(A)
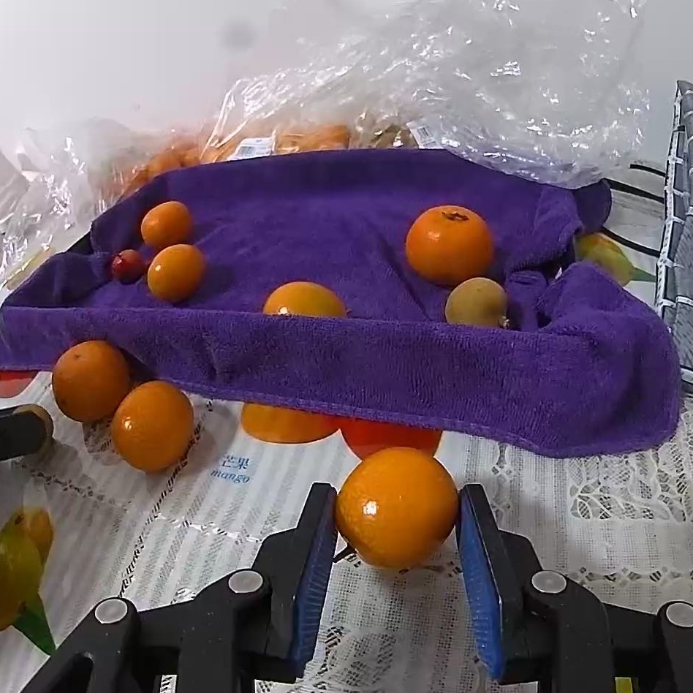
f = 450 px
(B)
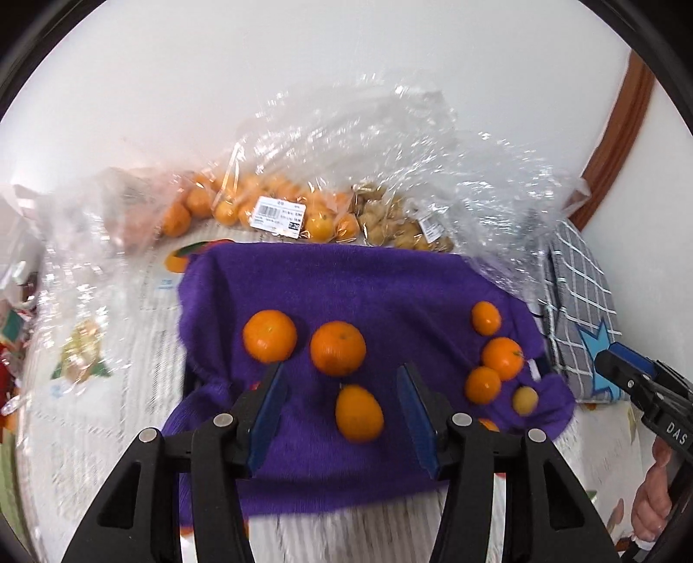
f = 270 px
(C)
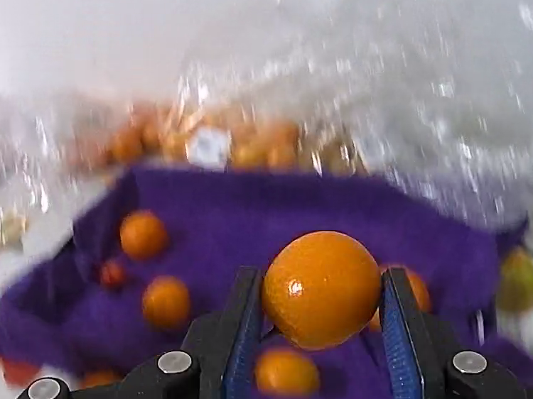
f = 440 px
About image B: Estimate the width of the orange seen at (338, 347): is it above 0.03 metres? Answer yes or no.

Yes

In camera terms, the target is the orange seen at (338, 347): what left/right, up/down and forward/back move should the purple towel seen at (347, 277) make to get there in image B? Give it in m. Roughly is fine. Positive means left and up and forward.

0.01, -0.06, -0.07

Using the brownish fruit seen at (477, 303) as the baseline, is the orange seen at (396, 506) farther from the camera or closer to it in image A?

closer

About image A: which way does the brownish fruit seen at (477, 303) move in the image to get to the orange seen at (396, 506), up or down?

down

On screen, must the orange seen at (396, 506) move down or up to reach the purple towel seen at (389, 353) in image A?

up

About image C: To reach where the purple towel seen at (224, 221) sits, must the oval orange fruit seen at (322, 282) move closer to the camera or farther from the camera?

farther

